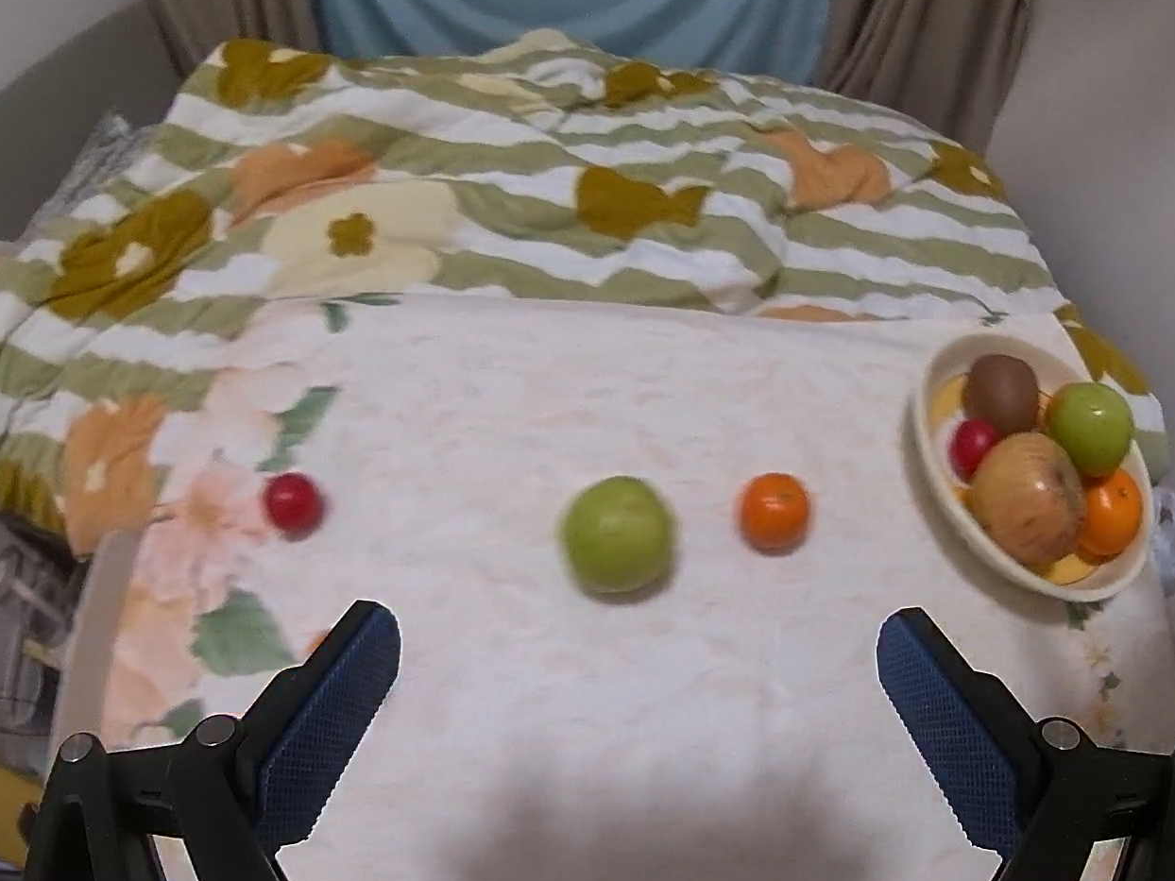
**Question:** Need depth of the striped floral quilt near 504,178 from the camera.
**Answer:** Estimated at 72.7 centimetres.

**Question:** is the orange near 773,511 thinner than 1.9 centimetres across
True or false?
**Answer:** False.

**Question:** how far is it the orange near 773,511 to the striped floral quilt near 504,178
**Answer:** Roughly 65.5 centimetres in a straight line.

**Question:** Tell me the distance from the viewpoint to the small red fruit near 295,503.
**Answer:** I'd say 26.0 centimetres.

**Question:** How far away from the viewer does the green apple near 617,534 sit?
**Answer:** That's 24.4 centimetres.

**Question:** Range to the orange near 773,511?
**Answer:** Depth: 27.0 centimetres.

